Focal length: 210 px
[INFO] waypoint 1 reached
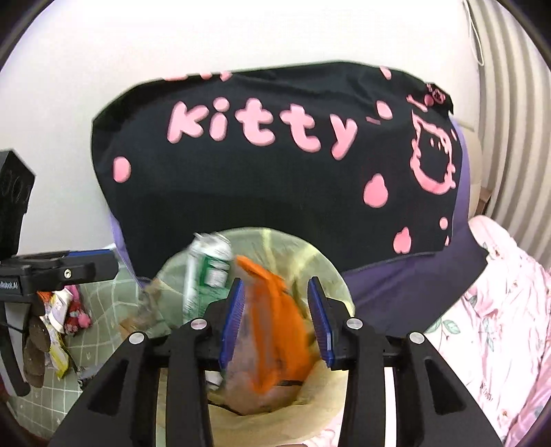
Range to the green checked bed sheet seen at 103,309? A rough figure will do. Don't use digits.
twenty-six centimetres
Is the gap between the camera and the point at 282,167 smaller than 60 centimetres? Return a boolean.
true
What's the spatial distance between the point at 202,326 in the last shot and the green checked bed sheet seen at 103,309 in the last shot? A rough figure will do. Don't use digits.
thirty-five centimetres
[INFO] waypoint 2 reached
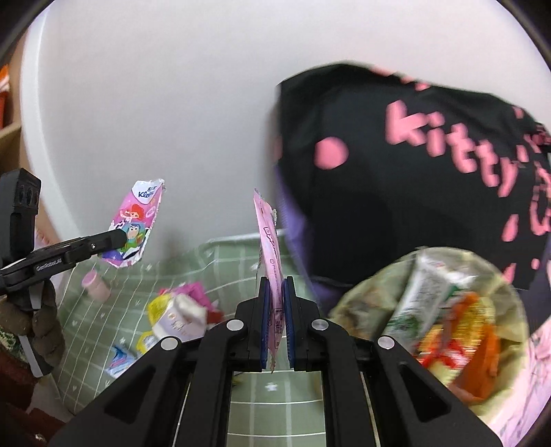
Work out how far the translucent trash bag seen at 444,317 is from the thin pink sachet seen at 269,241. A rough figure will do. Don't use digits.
twenty centimetres
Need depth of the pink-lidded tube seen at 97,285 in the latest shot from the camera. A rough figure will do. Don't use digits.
thirty-five centimetres
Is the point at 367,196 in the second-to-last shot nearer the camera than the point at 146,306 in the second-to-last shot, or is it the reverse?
the point at 146,306 in the second-to-last shot
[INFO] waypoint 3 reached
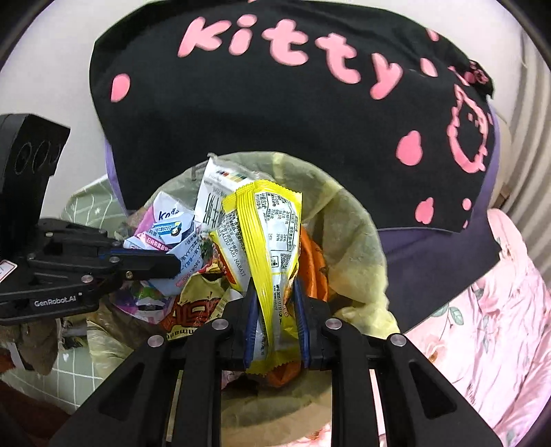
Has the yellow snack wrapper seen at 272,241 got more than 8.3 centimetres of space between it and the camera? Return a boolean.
true
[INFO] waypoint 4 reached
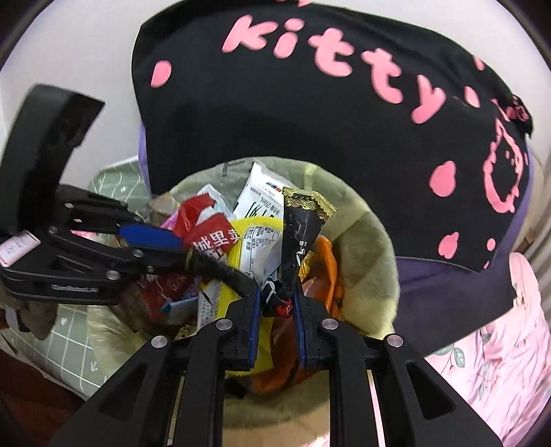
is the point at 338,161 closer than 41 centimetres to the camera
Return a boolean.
true
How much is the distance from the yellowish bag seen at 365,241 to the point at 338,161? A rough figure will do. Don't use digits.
eleven centimetres
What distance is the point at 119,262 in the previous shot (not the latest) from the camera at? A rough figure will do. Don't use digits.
ten centimetres
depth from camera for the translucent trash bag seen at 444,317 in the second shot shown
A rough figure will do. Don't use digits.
fifteen centimetres
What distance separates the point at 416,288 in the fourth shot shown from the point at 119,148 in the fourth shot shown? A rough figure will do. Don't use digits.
sixty-eight centimetres
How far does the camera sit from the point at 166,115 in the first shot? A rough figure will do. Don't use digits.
twenty-four centimetres
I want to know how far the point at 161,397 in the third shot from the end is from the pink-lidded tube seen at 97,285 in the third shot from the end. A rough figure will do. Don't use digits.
forty-nine centimetres
